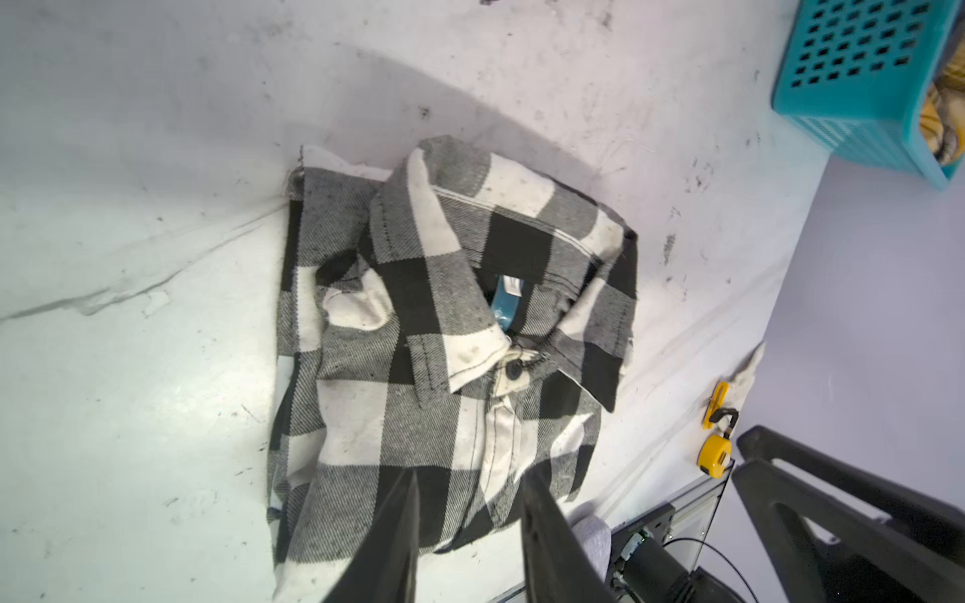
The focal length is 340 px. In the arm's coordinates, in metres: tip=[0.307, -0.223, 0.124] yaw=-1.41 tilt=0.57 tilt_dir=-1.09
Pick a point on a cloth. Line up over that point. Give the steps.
Cloth: pixel (410, 386)
Going straight down, the gripper lands at: (388, 374)
Offset right in the picture: about 0.009 m
Offset up in the picture: about -0.008 m
Picture right, in the arm's axes = (cos(yaw), sin(yaw)) = (cos(-1.41), sin(-1.41)) = (0.160, -0.987)
Picture up, in the arm's axes = (-sin(yaw), cos(yaw)) = (0.987, 0.160)
Move = offset right * picture right + offset up * picture up = 0.009 * (0.160, -0.987) + (-0.008) * (0.987, 0.160) = (-0.006, -0.010) m
New position = tip + move = (0.307, -0.223) + (-0.006, -0.010) = (0.301, -0.233) m
Length of the move = sqrt((-0.006)^2 + (-0.010)^2) = 0.012 m
Lined up to begin with (within 0.02 m)? 0.012 < 0.02, so yes
